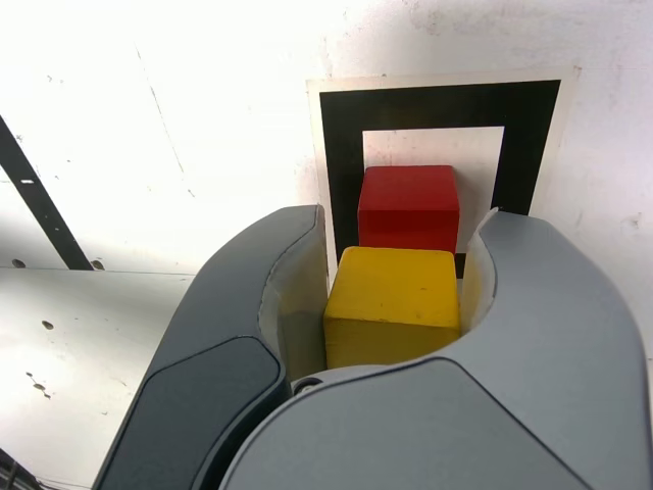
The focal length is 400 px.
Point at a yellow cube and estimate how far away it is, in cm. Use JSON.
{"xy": [411, 293], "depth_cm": 11.9}
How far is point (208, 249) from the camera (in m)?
0.240
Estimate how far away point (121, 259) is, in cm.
25.8
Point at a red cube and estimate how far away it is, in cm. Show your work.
Position in the image: (409, 209)
Opposite edges: (358, 209), (458, 209)
Span in pixels = 458 − 358 = 100 px
Physical span ≈ 3.9 cm
Depth = focal length × physical span / span in pixels = 400 × 3.9 / 100 = 15.6 cm
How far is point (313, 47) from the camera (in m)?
0.162
